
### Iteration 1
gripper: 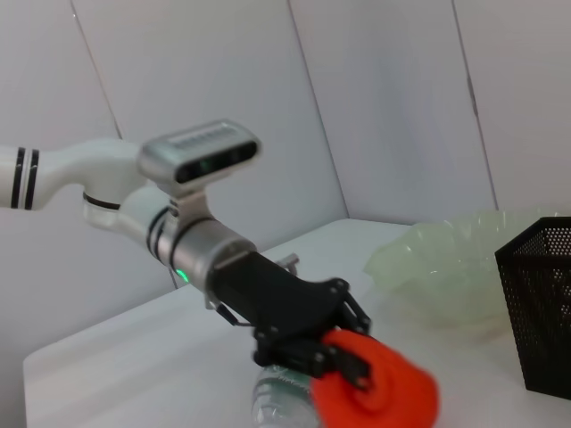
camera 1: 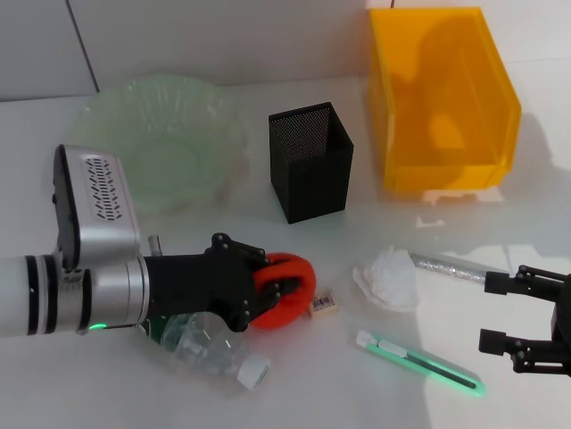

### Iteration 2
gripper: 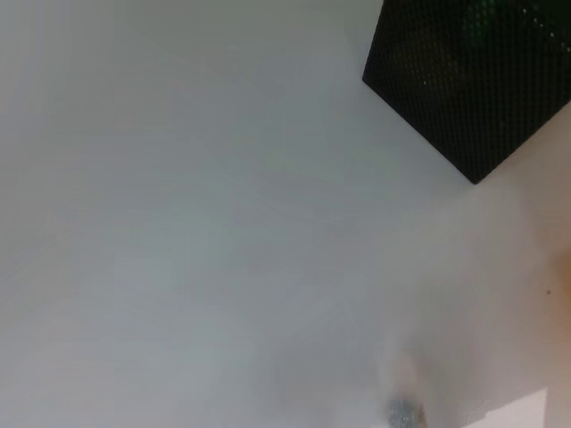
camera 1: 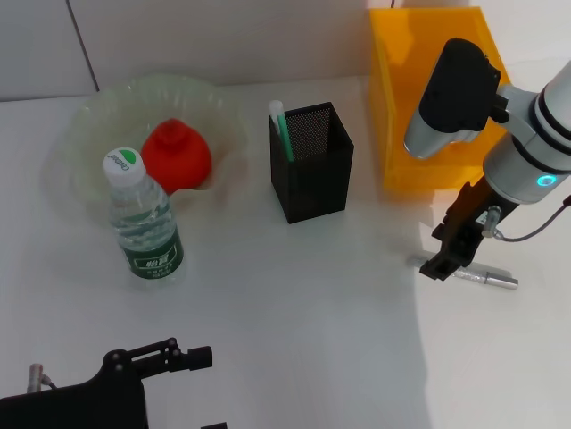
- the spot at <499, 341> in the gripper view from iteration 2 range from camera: 220 millimeters
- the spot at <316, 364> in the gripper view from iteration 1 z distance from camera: 338 millimeters
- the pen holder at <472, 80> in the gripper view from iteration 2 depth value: 187 millimeters
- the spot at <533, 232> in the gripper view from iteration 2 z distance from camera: 232 millimeters
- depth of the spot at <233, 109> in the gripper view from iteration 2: 244 millimeters
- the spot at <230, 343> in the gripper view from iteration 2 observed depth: 218 millimeters
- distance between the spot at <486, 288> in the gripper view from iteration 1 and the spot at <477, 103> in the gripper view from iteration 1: 293 millimeters
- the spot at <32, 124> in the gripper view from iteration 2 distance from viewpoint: 239 millimeters
